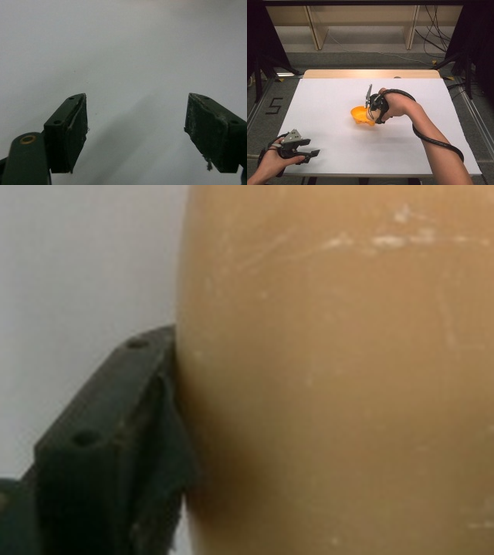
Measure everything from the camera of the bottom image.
Of the rounded tan bar at pixel (390, 374) and the spot at (112, 315), which one is farther from the camera?
=> the spot at (112, 315)
Is the spot at (298, 454) less than 20 cm from the camera? Write 1 for yes and 0 for no.
=> 1
How far back from the lens is the spot at (273, 553)? (Unit: cm)
=> 8.7 cm
Distance of the spot at (322, 485) from the lens? (Unit: cm)
=> 8.2 cm
does the spot at (81, 325) sit further than 13 cm away from the lens
Write 1 for yes and 0 for no.
=> 1
What is the depth value of the spot at (430, 355)? (Unit: cm)
=> 7.7 cm
Find the distance between the spot at (232, 359) and the camera. (Unit: cm)
=> 8.5 cm
